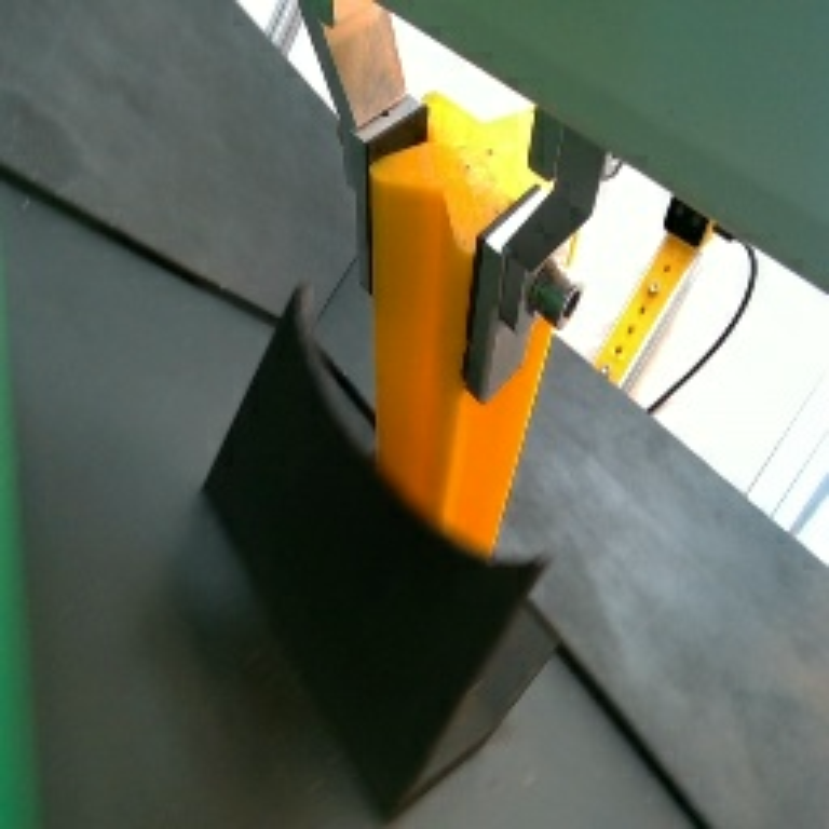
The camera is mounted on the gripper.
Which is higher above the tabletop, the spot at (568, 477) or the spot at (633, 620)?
the spot at (568, 477)
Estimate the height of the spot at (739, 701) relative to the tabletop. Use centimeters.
about 5.3 centimeters
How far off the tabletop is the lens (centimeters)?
about 10.0 centimeters
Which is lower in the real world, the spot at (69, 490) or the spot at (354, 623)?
the spot at (69, 490)
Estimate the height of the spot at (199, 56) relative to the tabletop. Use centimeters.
about 11.2 centimeters
